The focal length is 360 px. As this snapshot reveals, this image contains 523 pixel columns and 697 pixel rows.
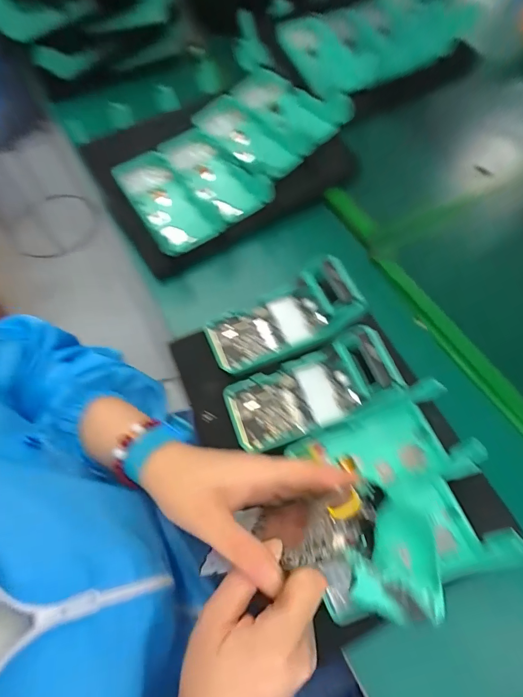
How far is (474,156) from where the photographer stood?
77.4 centimetres

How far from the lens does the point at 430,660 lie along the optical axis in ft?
1.43

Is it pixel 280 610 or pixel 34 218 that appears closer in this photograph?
pixel 280 610

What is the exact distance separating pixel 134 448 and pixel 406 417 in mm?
273

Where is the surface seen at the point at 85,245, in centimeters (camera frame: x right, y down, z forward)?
(-68.7, -40.0, 141.6)

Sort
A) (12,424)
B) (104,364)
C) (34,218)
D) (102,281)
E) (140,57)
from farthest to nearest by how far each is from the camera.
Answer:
1. (102,281)
2. (34,218)
3. (140,57)
4. (104,364)
5. (12,424)

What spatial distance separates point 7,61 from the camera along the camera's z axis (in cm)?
66.1

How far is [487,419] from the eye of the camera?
487 millimetres

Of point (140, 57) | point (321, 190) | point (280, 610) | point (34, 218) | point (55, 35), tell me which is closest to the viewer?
point (280, 610)

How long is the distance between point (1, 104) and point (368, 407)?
3.346ft

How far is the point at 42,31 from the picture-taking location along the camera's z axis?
0.62 metres

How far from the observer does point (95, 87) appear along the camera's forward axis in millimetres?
662

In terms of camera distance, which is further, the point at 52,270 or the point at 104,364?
the point at 52,270

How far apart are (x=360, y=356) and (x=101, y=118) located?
0.69 m

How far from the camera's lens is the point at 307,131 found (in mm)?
534

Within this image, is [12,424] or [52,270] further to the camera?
[52,270]

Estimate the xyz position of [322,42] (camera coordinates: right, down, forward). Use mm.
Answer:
(106, -530, 629)

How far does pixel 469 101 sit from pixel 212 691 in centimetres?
93.6

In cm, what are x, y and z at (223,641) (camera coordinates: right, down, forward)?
(-2.4, 18.1, 22.5)

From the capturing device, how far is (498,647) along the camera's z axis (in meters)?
0.42

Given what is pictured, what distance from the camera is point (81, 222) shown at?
1343mm

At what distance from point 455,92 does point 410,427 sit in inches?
26.28

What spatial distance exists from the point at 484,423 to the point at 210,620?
42.8 centimetres
